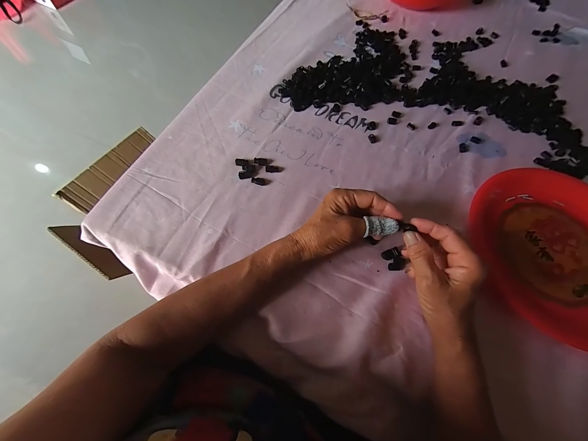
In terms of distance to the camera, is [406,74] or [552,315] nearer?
[552,315]

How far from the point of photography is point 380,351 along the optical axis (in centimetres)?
29.8

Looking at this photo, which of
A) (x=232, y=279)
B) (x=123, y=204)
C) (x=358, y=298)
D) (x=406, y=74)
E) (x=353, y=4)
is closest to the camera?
(x=232, y=279)

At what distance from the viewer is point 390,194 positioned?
39.6cm

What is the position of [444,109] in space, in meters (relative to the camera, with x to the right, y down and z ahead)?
(0.288, -0.213, 0.474)

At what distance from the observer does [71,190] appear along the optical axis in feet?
2.135

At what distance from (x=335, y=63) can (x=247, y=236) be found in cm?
39.9

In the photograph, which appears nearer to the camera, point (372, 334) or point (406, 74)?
point (372, 334)

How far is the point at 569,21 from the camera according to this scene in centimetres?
61.5

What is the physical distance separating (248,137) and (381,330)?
35.9 cm

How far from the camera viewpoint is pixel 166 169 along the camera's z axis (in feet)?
1.295

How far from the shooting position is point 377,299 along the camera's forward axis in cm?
32.1

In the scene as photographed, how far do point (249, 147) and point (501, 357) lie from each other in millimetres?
456

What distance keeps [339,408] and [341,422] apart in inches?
0.75

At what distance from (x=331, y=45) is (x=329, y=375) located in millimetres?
621

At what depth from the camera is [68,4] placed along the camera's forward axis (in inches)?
58.43

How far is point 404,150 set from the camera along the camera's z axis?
0.433 meters

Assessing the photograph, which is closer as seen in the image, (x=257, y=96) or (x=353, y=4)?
(x=257, y=96)

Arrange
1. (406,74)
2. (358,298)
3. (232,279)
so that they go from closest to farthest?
(232,279) → (358,298) → (406,74)

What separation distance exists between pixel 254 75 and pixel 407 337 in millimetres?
523

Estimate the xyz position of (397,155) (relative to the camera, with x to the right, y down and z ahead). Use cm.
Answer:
(17.9, -11.2, 42.7)

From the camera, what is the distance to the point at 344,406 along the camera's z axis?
28.3cm

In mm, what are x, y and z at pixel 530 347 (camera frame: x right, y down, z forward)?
(291, 156, 304)
